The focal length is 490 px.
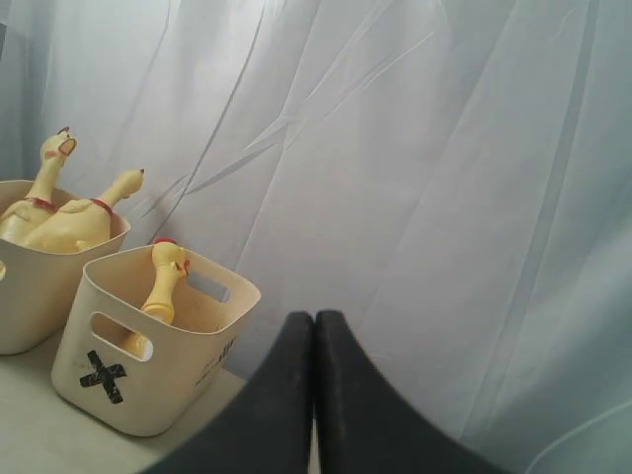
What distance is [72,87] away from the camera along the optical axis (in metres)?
0.959

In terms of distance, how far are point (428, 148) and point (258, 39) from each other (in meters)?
0.346

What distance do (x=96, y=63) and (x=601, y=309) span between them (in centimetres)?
97.4

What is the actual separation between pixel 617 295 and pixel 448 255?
0.248 metres

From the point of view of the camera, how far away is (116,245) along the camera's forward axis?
683 mm

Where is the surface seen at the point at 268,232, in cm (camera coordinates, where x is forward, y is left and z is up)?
(87.1, 8.3, -2.9)

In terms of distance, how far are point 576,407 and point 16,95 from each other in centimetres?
117.4

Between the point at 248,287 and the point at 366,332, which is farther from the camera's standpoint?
the point at 366,332

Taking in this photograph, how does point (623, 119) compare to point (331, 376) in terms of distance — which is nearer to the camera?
point (331, 376)

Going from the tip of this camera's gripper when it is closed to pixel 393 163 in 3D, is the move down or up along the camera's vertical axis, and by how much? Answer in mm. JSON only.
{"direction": "up", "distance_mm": 119}

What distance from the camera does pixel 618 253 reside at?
2.392 ft

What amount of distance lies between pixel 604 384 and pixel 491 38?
55.7cm

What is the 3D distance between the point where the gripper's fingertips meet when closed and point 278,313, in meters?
0.776

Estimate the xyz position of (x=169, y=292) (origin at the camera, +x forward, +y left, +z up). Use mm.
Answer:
(644, 191, -101)

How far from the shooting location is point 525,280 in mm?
767

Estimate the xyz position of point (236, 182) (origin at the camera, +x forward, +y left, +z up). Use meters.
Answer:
(0.878, 0.141, 0.062)

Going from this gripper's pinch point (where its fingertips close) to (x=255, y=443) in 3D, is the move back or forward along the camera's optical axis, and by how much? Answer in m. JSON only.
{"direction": "back", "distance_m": 0.055}

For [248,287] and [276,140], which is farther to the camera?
[276,140]

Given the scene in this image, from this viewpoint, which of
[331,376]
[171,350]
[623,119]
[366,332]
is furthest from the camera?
[366,332]

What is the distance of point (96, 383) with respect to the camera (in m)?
0.526

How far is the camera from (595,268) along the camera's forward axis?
29.09 inches

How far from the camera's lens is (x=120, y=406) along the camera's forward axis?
1.723 feet

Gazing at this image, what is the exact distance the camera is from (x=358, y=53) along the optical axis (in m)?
0.798

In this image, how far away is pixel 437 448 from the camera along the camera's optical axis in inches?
2.50

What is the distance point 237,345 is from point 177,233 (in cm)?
23.7

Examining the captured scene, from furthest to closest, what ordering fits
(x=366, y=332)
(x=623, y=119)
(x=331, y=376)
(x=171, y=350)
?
(x=366, y=332), (x=623, y=119), (x=171, y=350), (x=331, y=376)

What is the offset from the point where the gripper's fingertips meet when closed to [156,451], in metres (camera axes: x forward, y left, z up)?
(0.418, 0.172, -0.226)
